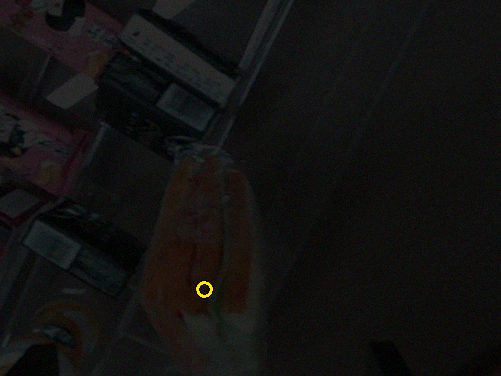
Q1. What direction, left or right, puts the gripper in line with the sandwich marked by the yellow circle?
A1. Left.

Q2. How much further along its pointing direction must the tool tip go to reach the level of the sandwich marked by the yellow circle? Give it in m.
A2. 0.070 metres.

